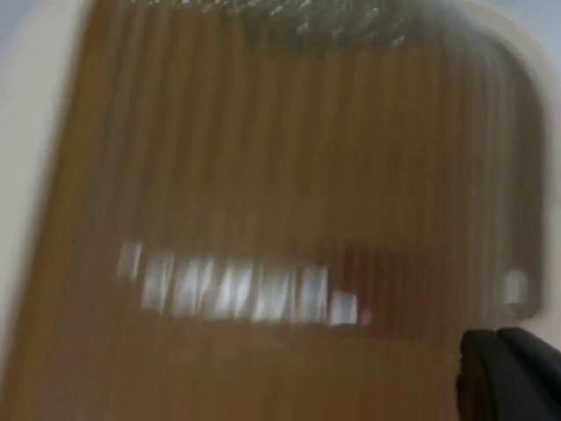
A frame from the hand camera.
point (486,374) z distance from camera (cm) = 12.1
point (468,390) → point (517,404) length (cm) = 1.0
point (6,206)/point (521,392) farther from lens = point (6,206)
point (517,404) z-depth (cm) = 10.9
